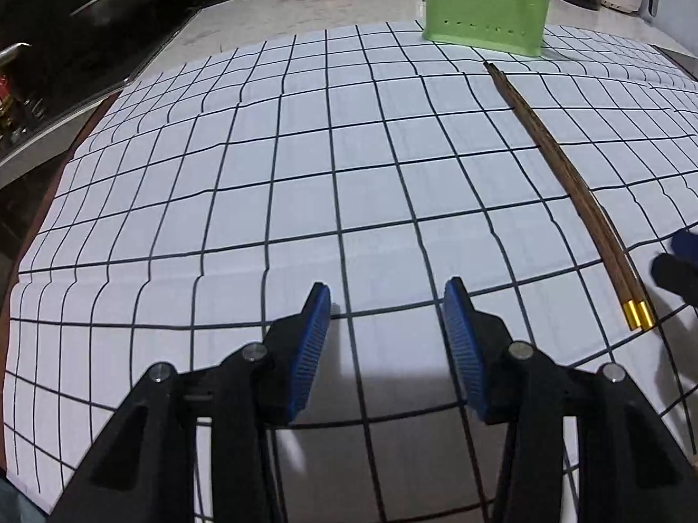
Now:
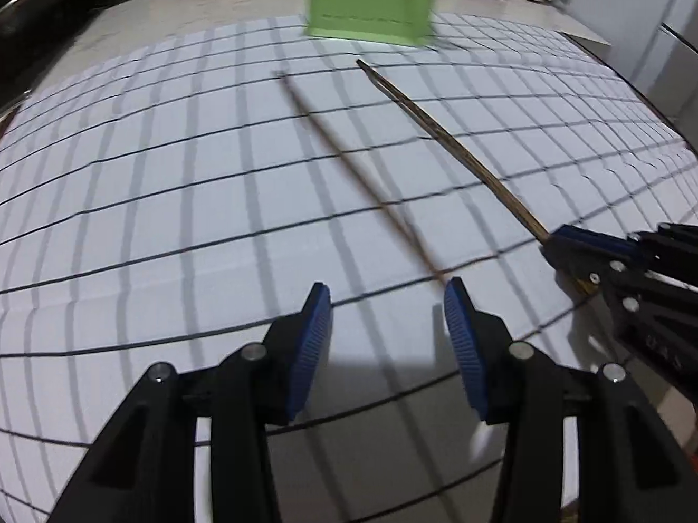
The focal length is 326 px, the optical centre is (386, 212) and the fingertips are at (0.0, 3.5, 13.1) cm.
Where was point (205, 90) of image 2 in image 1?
[330, 86]
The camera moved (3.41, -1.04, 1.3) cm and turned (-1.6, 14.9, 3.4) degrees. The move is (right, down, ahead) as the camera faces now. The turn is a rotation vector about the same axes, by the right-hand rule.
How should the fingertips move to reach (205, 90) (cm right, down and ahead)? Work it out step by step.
Match in image 1: (330, 86)
Lens distortion: too large to triangulate
Estimated depth ~ 22.8 cm
Right of the camera ~ -15.1 cm
Down from the camera ~ -10.2 cm
Offset = (right, down, depth) - fingertips = (-15.1, -10.2, 22.8) - (0.0, 3.5, 13.1) = (-15.1, -13.7, 9.7) cm
Is that point where the fingertips would close? no
